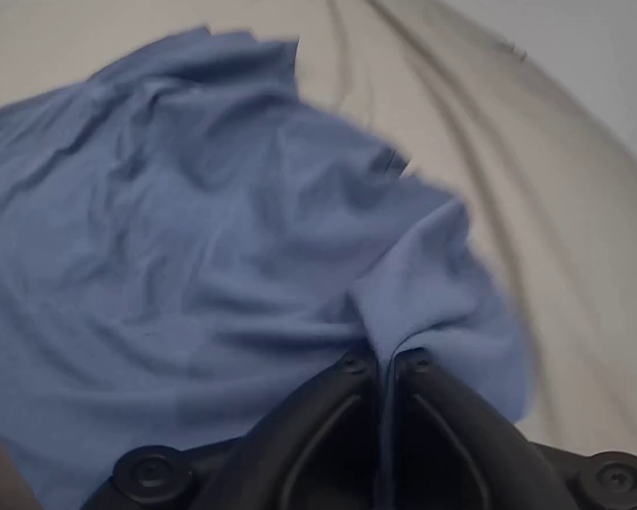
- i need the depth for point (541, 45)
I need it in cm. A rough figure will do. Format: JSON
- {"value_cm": 85}
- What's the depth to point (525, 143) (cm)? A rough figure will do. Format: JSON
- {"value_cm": 43}
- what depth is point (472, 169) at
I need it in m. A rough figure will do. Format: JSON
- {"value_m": 0.33}
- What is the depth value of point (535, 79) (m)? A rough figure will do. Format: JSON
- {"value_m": 0.75}
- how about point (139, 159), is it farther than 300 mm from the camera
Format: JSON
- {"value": false}
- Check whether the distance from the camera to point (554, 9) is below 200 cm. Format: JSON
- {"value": true}
